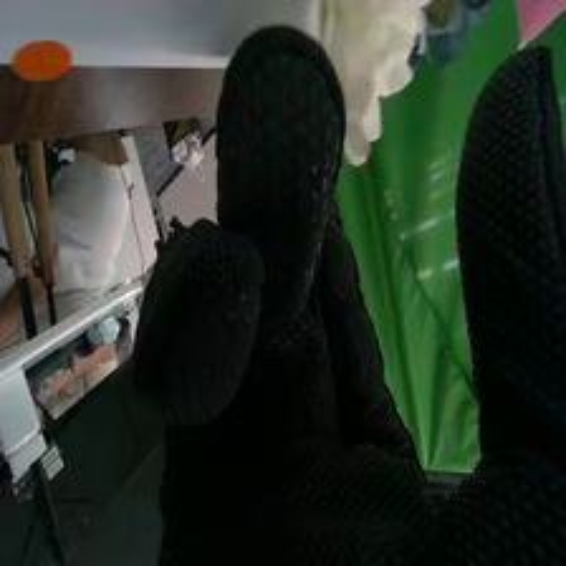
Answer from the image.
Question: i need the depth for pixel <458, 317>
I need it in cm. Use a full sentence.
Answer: Relative to the camera, pixel <458, 317> sits at a depth of 118.1 cm.

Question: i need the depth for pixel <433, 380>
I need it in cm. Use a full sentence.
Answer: Relative to the camera, pixel <433, 380> sits at a depth of 125.1 cm.

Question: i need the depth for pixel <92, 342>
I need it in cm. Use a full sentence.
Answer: Relative to the camera, pixel <92, 342> sits at a depth of 69.9 cm.

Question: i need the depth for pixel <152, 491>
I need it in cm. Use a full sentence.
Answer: Relative to the camera, pixel <152, 491> sits at a depth of 71.9 cm.

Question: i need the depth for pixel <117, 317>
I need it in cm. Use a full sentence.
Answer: Relative to the camera, pixel <117, 317> sits at a depth of 71.9 cm.

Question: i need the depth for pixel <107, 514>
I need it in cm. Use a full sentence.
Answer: Relative to the camera, pixel <107, 514> sits at a depth of 64.4 cm.

